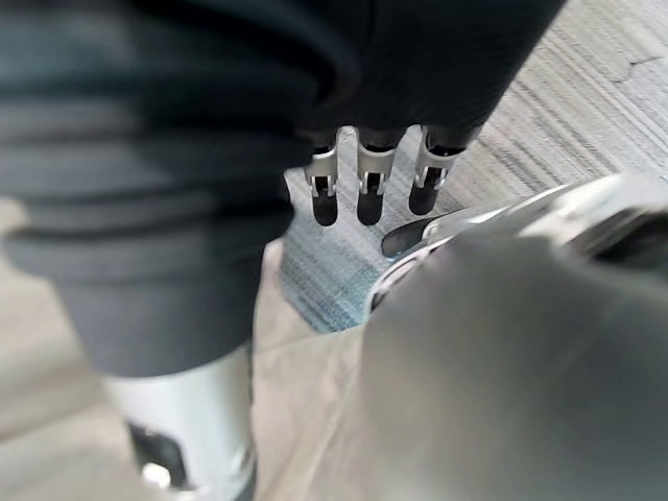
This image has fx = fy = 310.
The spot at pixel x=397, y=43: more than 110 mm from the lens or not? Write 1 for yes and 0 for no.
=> 0
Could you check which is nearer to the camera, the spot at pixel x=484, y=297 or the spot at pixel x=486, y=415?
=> spot at pixel x=486, y=415
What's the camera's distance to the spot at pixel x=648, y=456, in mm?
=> 69
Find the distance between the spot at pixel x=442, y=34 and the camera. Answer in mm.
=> 65
